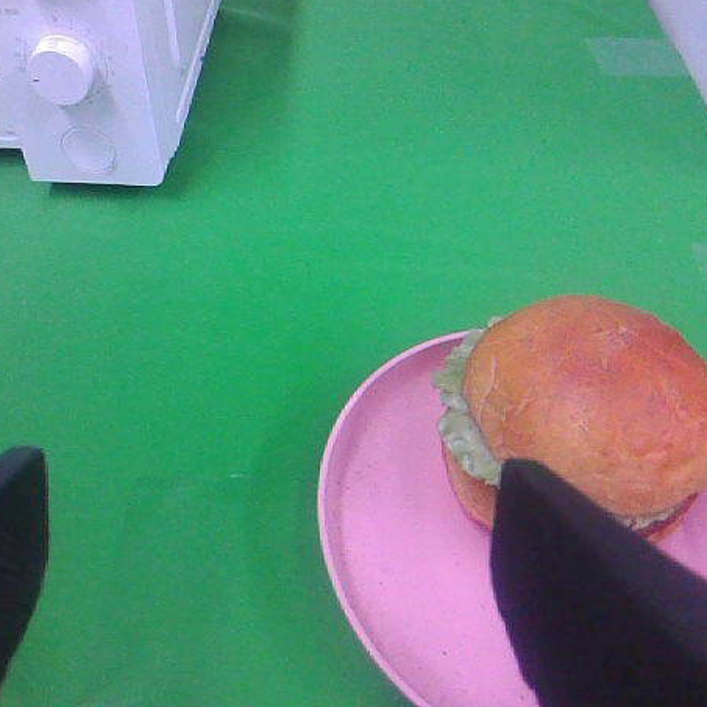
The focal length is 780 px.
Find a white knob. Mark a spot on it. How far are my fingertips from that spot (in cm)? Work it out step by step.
Where the fingertips would meet: pixel (279, 507), depth: about 12.0 cm
White knob: pixel (61, 63), depth: about 43.9 cm
Forward = object depth - fingertip depth = 43.9 - 12.0 = 31.9 cm
Right of the fingertips: about -12.1 cm
Down from the fingertips: about -16.6 cm
Straight-line distance = sqrt(forward^2 + right^2 + down^2) = sqrt(31.9^2 + (-12.1)^2 + (-16.6)^2) = 37.9 cm
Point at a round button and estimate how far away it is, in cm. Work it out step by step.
Pixel: (88, 149)
Edge pixels: (63, 149), (113, 149)
Span in the image = 113 - 63 = 50 px
True span: about 3.2 cm
Distance from the camera = focal length * true span / span in the image = 780 * 3.2 / 50 = 49.9 cm
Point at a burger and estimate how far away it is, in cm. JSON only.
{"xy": [581, 386], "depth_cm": 30.4}
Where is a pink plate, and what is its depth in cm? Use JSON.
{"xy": [408, 557], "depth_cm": 36.1}
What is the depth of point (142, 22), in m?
0.445
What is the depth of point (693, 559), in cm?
35.9
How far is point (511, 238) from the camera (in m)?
0.504
